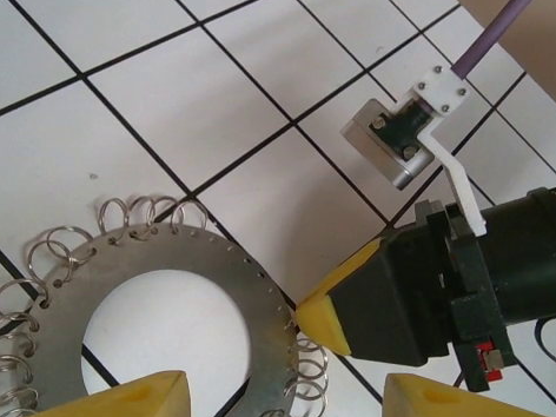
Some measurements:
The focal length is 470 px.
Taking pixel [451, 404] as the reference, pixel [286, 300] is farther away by 199 millimeters.
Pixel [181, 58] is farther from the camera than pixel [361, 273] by 103 millimeters.
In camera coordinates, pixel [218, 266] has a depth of 264 millimeters.
